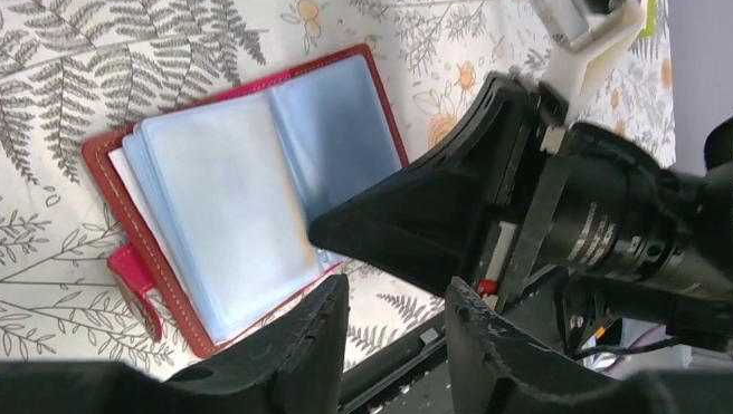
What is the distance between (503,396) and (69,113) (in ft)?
0.616

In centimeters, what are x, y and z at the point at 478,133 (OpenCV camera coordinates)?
(4.6, -3.0, 19.3)

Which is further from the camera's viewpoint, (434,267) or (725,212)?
(434,267)

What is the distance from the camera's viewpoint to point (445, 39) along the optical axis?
0.323m

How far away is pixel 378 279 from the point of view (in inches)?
11.30

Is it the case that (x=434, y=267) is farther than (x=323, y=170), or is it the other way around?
(x=323, y=170)

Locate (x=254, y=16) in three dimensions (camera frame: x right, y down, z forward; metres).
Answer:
(-0.052, -0.090, 0.234)

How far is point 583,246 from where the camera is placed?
0.198 m

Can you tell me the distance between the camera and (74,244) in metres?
0.188

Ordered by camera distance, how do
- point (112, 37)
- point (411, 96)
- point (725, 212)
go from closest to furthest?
point (725, 212)
point (112, 37)
point (411, 96)

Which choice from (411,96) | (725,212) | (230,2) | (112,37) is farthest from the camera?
(411,96)

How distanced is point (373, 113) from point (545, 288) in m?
0.243

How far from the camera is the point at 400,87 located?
297 mm

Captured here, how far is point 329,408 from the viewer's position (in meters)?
0.110

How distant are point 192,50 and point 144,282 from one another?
0.101m

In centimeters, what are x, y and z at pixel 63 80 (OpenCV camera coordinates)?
(-11.1, -4.6, 18.6)

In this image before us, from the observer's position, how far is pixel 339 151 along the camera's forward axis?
0.256 meters

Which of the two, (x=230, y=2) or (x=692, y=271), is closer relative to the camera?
(x=692, y=271)

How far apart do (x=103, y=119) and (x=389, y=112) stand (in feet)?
0.489

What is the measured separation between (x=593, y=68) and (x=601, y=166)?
43 mm

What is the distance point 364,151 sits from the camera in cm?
26.8

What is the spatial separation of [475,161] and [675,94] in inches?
23.92

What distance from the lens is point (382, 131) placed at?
0.276 m
